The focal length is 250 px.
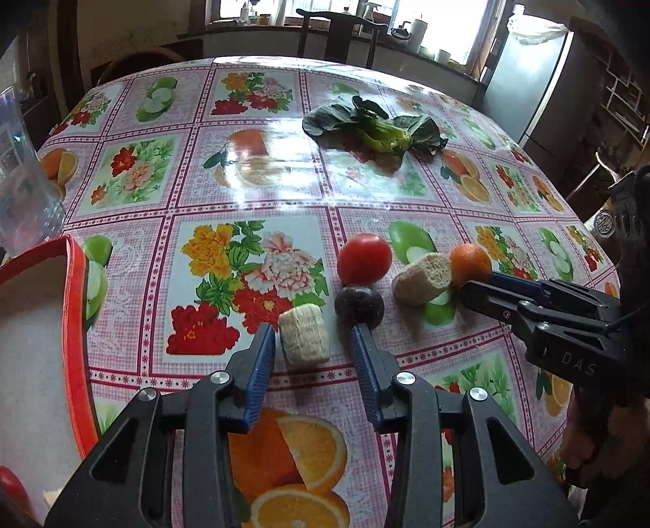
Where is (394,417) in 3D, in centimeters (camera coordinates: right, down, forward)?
(2.5, 4.6, 6.4)

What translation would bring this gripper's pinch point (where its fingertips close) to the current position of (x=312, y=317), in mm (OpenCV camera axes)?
(0, -12, -16)

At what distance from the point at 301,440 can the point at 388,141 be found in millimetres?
259

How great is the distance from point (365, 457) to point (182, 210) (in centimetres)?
19.8

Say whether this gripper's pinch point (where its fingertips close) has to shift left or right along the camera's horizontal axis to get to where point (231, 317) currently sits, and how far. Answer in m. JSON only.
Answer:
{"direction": "left", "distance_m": 0.044}

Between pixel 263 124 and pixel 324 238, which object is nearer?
pixel 324 238

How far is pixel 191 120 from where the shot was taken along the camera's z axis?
8.46 inches

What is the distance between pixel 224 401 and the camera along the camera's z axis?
69mm

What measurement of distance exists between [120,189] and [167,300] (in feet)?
0.438

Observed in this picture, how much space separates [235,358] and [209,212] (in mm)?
116

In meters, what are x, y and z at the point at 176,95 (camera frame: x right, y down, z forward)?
(-0.166, -0.209, 0.218)

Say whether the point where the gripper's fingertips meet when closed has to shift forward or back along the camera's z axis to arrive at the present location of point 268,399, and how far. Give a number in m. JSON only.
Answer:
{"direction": "back", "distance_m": 0.021}

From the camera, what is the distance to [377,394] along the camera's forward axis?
0.073 metres

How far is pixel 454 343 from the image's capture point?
0.140m

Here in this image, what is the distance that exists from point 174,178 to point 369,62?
1.334 meters

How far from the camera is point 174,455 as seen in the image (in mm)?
83

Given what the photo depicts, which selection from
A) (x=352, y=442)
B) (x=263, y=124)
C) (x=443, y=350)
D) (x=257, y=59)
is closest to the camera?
(x=352, y=442)

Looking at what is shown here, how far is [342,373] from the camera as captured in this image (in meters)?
0.123

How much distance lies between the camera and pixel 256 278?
14.6 cm

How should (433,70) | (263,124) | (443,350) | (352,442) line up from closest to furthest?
(352,442), (443,350), (263,124), (433,70)

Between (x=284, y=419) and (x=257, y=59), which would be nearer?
(x=284, y=419)

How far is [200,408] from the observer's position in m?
0.060

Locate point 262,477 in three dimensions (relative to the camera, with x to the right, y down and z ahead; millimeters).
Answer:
(-24, 101, 86)

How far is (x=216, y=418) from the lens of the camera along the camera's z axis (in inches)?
2.29

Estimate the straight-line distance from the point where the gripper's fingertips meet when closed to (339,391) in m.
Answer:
0.035

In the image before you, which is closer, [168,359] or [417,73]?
[168,359]

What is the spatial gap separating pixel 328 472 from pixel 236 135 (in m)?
0.275
